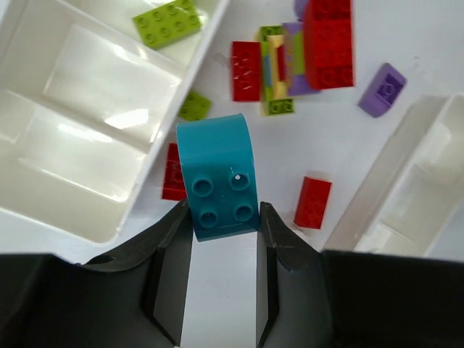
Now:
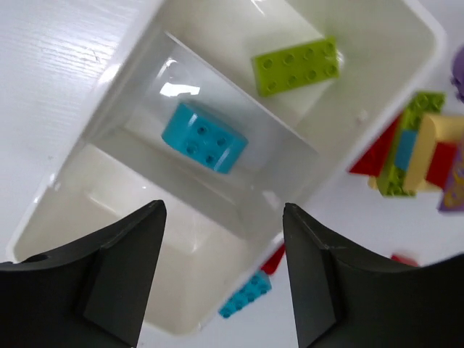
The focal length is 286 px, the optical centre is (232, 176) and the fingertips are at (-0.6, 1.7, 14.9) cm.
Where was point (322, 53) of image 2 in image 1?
[181, 7]
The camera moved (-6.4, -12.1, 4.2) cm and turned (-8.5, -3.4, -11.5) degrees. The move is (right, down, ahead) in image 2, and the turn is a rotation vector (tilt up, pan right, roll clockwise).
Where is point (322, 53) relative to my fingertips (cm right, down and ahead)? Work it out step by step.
Match in image 1: (181, 7)
Lens distortion: small
Without the rotation = (181, 7) rotated by (8.5, 3.4, 11.5) degrees = (236, -61)
Parallax in y = -61 − 53 = -114 px
Pixels from centre = -61 − 176 = -237 px
Depth = (focal length × move down − pixels from centre × move ahead) / parallax = (286 × (-12.1) − (-237) × 4.2) / (-114) = (-3460.6 − (-995.4)) / (-114) = -2465.2 / (-114) = 21.6 cm
Right of the camera ≈ 6.9 cm
Down from the camera ≈ -9.4 cm
Offset = (right, down, depth) − fingertips = (6.9, -9.4, 21.6) − (-0.6, 1.7, 14.9) = (7.5, -11.1, 6.7) cm
Would closing now pinch that exact spot? no
